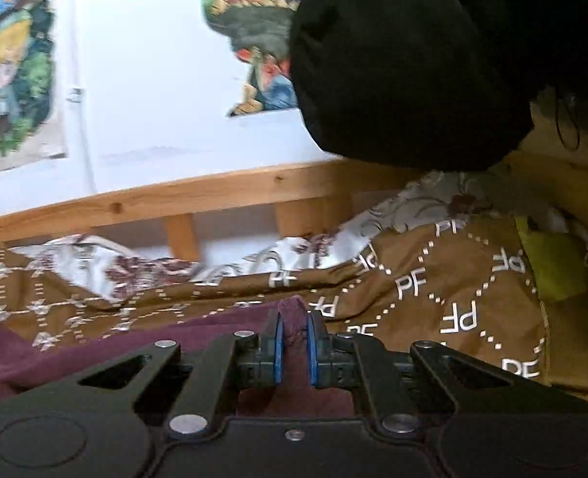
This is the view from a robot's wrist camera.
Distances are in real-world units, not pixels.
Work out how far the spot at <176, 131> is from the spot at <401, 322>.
498 mm
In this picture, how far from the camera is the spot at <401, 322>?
323 mm
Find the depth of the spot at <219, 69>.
569 mm
